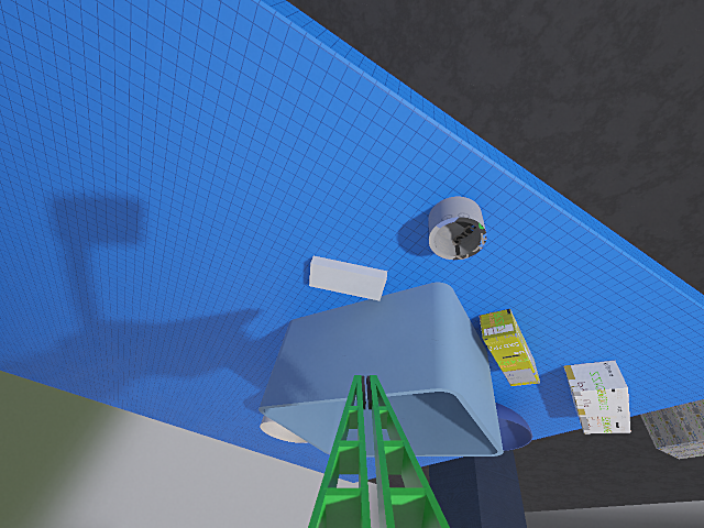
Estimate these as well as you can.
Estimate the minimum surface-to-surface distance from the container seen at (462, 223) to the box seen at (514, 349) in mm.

Approximately 89 mm

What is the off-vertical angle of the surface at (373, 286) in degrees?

Approximately 90°

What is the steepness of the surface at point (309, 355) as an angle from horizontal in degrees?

Approximately 90°

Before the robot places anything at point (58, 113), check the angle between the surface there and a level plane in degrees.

Approximately 0°

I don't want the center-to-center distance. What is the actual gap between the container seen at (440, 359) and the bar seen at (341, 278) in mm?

Approximately 4 mm

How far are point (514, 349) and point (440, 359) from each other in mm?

Approximately 92 mm

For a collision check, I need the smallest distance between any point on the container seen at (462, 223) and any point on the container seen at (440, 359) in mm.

Approximately 46 mm

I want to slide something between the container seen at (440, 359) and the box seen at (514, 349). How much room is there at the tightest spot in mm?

Approximately 9 mm

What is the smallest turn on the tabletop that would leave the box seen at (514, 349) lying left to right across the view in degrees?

Approximately 57°

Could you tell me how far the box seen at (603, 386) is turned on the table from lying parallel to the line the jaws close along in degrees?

Approximately 59°

